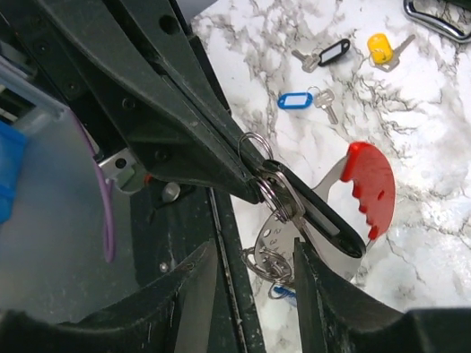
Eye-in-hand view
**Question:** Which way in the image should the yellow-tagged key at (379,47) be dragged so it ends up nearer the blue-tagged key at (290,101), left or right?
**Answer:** left

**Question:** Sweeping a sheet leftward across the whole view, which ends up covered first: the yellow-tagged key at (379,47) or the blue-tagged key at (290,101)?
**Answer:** the yellow-tagged key

